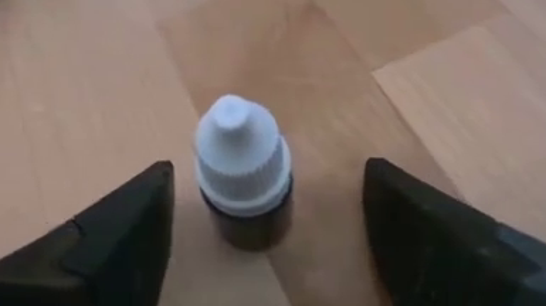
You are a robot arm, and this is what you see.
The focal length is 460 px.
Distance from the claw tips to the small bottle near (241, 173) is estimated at 0.033m.
